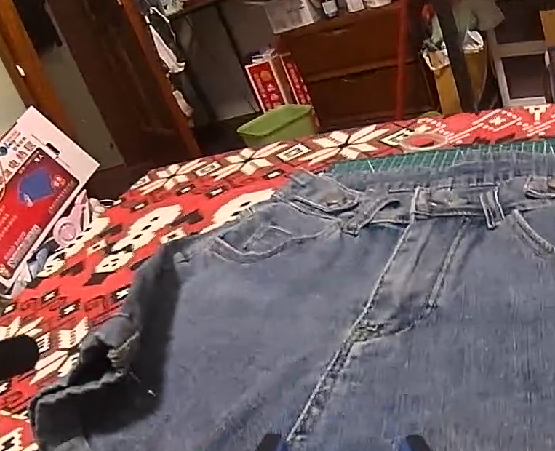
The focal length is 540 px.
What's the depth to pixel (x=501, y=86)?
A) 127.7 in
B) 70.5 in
B)
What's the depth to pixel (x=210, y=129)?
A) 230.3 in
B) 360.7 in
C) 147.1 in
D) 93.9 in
D)
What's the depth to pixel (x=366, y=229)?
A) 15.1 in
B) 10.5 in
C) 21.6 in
A)
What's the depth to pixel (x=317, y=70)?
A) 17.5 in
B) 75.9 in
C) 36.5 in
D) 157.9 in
B)
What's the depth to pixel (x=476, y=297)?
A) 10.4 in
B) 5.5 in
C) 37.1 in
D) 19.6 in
A)
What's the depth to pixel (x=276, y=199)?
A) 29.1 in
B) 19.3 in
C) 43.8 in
B)
